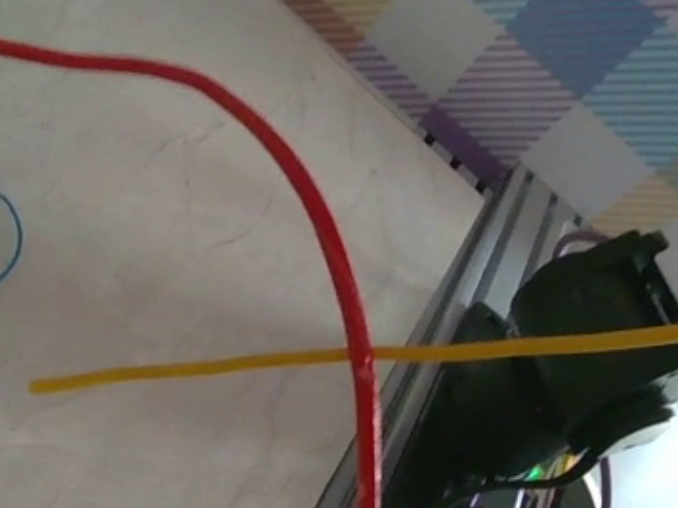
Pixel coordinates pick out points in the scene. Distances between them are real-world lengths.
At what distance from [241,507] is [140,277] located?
12.0cm

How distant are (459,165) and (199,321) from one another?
34.3cm

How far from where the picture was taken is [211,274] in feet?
1.290

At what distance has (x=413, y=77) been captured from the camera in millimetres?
672

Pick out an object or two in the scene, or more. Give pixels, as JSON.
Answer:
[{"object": "red cable", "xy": [321, 207]}]

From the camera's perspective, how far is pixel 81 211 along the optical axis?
369mm

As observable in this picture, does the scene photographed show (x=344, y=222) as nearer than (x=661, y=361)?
No

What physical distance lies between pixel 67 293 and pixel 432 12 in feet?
1.385

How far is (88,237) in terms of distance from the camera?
363 millimetres

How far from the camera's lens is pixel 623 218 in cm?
66.6

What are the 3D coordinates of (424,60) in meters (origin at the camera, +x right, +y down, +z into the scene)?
(0.075, -0.169, 0.660)

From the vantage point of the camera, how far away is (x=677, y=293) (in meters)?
0.324

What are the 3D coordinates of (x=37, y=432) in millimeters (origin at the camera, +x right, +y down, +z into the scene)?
(-119, 71, 294)

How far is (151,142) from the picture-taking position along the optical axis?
1.392ft

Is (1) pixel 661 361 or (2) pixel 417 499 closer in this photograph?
(1) pixel 661 361

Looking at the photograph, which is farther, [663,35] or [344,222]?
[663,35]

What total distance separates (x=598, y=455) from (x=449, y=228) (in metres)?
0.244

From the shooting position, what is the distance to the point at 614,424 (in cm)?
32.1
